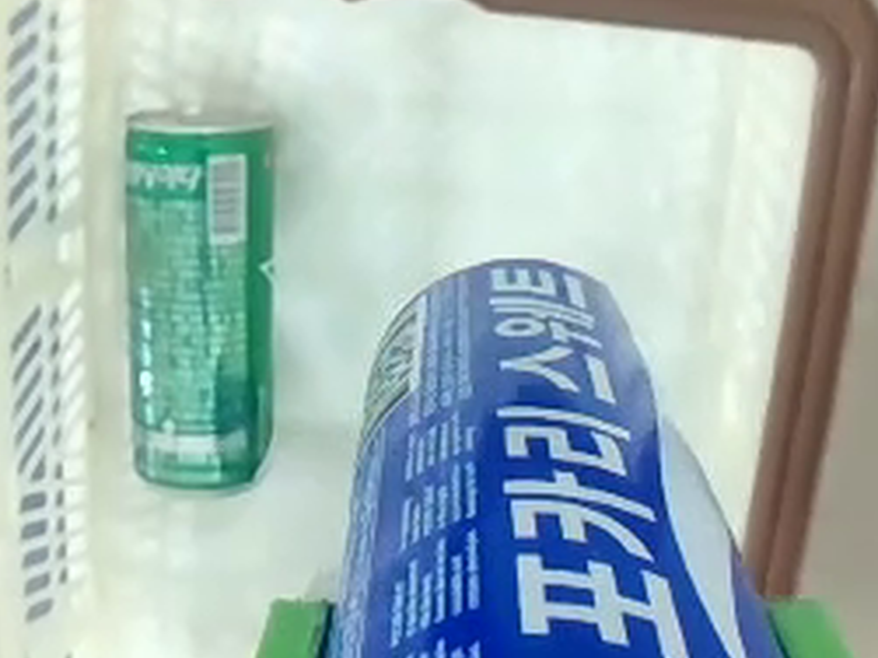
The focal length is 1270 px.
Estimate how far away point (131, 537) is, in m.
0.50
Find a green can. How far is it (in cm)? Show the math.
Location: (201, 166)
Opposite edges: (131, 301), (271, 301)
Apparent size = 271 - 131 = 140 px
True size ≈ 4.7 cm
Distance = focal length · true size / apparent size = 1270 · 4.7 / 140 = 42.6 cm
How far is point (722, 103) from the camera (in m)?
0.42
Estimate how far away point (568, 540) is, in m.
0.12
